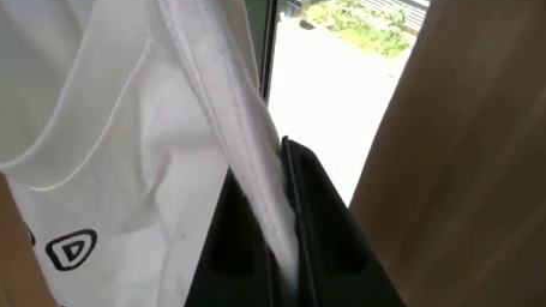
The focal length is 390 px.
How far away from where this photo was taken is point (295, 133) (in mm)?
1459

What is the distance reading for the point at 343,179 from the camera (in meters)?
1.354

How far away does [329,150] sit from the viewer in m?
1.369

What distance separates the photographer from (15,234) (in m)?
1.306
